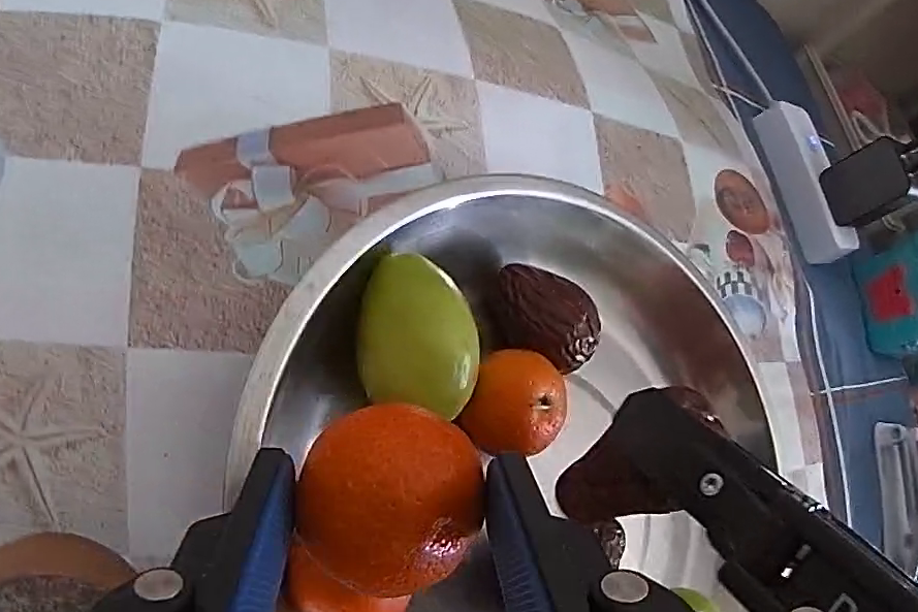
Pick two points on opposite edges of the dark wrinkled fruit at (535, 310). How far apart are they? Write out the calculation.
Real size ≈ 4.1 cm
Opposite edges: (493, 289), (597, 342)
Size in the image = √((597 - 493)² + (342 - 289)²) = 117 px
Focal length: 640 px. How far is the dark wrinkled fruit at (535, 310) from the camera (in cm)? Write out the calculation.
Distance from the camera = focal length × real size / size in the image = 640 × 4.1 / 117 = 22.4 cm
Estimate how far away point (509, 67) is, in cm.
27.1
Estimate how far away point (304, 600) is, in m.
0.152
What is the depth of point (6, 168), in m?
0.175
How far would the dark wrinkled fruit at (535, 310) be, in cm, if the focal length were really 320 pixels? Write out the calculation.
Distance from the camera = focal length × real size / size in the image = 320 × 4.1 / 117 = 11.2 cm
